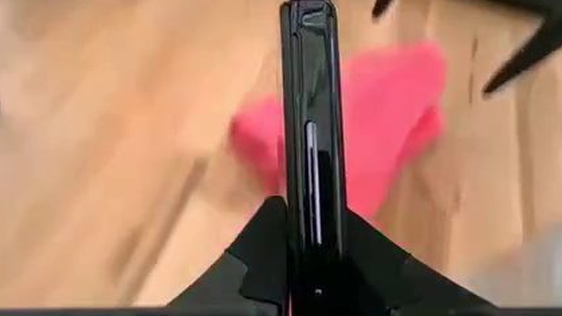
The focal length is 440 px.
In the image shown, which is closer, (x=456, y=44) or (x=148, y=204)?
(x=148, y=204)

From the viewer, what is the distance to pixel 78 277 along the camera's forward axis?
0.848 feet

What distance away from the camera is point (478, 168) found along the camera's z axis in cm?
35.8

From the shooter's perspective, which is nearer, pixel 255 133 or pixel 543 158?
pixel 255 133

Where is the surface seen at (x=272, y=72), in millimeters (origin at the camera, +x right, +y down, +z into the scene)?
(-7, -77, 389)

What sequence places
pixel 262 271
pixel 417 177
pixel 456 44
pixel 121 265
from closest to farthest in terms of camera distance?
pixel 262 271
pixel 121 265
pixel 417 177
pixel 456 44

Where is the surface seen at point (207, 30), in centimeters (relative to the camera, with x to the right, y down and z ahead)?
(-7.1, -12.3, 41.1)

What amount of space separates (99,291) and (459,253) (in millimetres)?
238

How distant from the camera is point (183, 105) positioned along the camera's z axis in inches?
13.82

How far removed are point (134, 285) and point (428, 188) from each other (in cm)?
22.2

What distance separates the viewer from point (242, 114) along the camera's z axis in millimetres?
314

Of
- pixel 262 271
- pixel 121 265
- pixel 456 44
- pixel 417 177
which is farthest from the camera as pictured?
pixel 456 44

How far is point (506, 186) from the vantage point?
1.151 feet

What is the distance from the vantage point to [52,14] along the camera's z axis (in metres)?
0.394

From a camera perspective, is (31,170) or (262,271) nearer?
(262,271)

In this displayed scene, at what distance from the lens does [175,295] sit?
26.1 cm

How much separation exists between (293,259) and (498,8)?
0.539m

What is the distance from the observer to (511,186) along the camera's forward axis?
35.1 cm

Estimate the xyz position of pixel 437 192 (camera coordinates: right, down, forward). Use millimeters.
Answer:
(120, 26, 337)

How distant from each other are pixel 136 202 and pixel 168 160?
0.041 meters

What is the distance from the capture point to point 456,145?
0.370 meters

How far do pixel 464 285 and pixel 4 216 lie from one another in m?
0.305

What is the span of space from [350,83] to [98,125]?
0.633 ft
